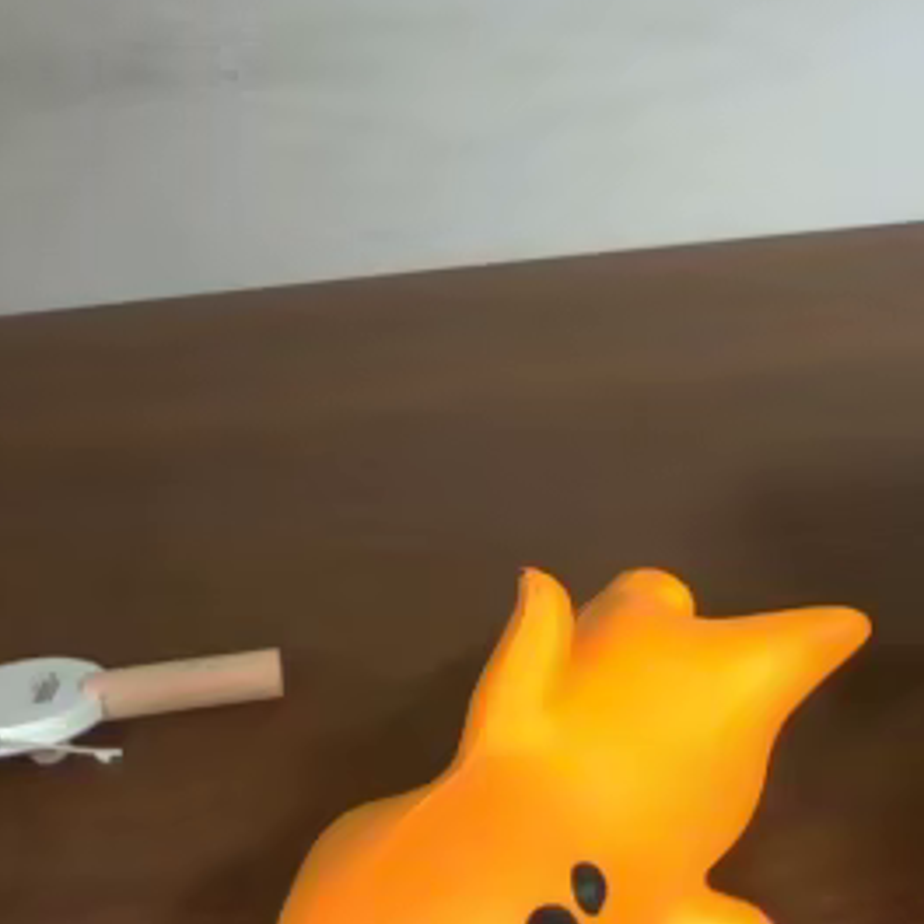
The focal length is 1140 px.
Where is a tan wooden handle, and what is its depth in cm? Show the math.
Pixel: (218, 680)
Edges: (97, 696), (281, 673)
Size in pixels = √((281 - 97)² + (696 - 673)²) = 185 px
Real size ≈ 5.4 cm
Depth = focal length × real size / size in pixels = 1140 × 5.4 / 185 = 33.3 cm
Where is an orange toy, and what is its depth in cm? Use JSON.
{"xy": [498, 883], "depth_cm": 21.4}
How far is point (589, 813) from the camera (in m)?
0.233
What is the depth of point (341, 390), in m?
0.514
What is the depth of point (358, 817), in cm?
24.1
